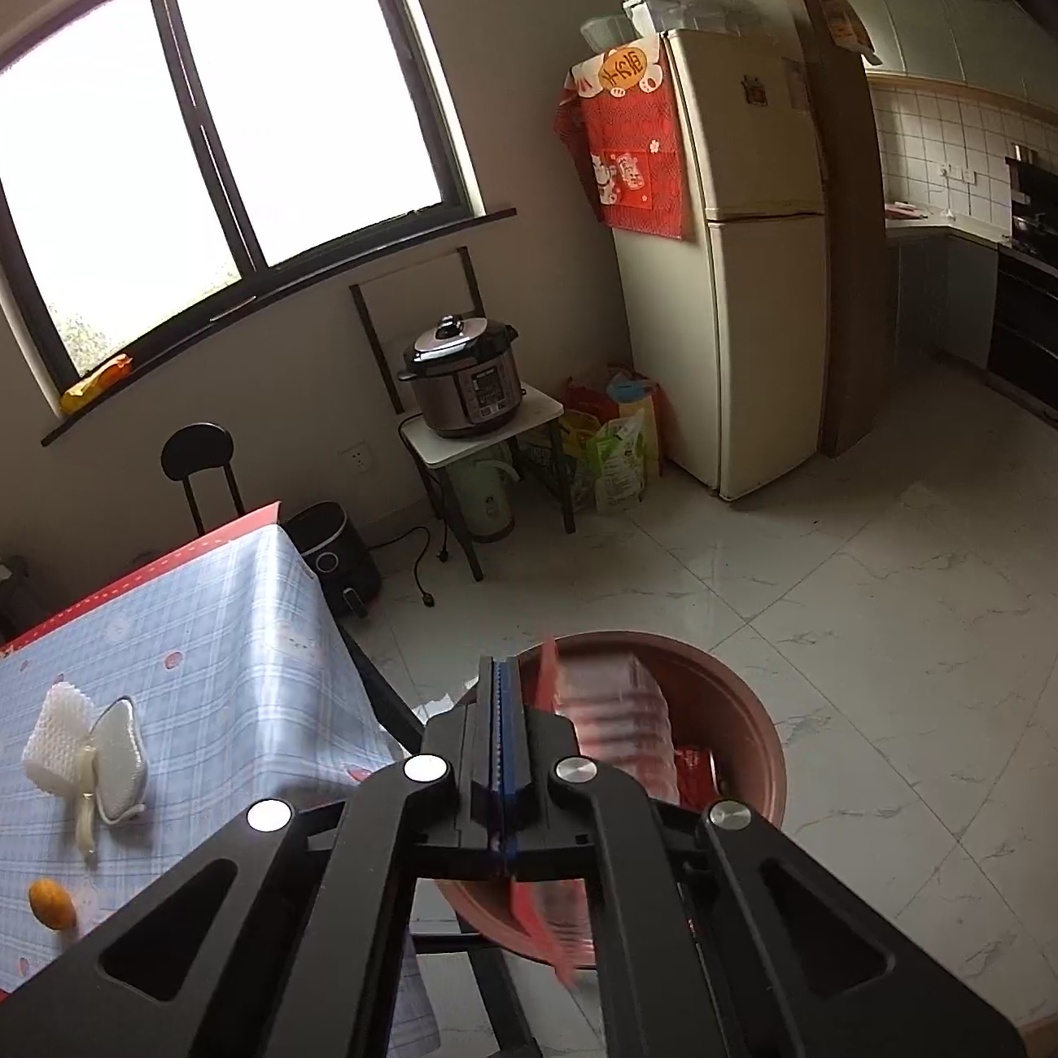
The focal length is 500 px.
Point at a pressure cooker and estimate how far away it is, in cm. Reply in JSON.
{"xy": [466, 378], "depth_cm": 112.0}
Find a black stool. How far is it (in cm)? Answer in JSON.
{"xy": [198, 456], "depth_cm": 100.6}
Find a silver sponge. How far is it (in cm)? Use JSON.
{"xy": [120, 757], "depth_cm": 34.1}
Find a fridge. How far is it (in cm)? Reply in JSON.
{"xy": [747, 285], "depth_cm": 100.1}
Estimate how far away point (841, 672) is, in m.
0.936
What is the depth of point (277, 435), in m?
1.387
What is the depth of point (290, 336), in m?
1.246
